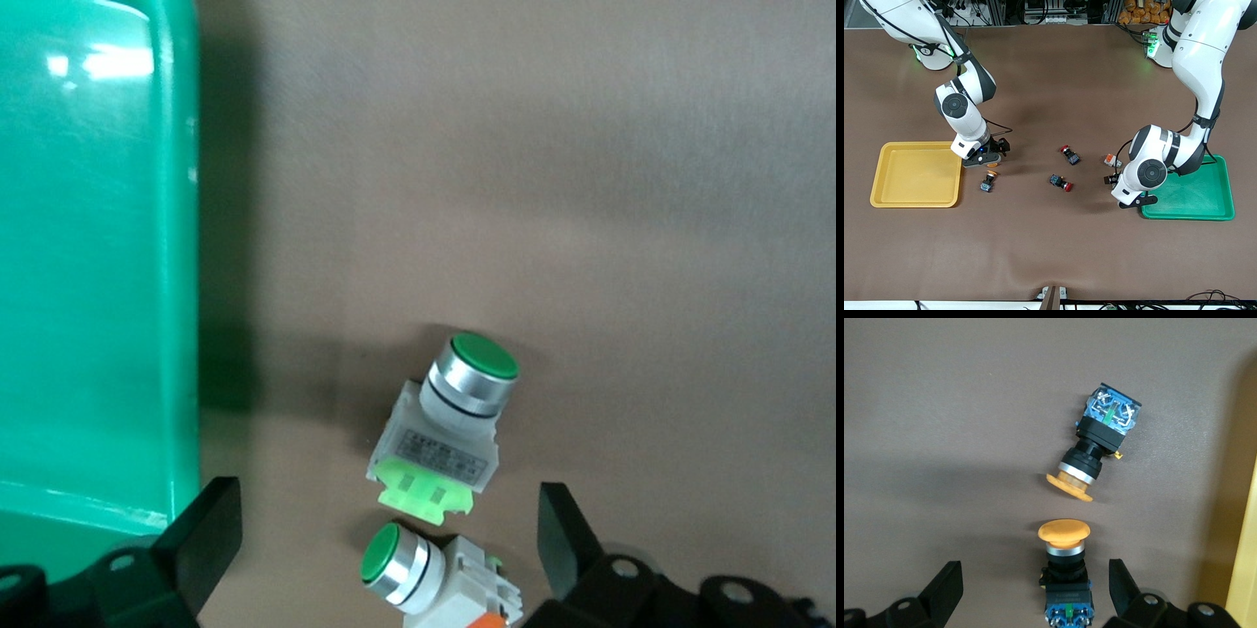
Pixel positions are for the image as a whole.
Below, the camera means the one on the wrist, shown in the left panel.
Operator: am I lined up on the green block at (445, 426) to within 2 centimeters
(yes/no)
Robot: no
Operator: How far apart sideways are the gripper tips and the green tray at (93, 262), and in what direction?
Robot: left by 10.7 centimeters
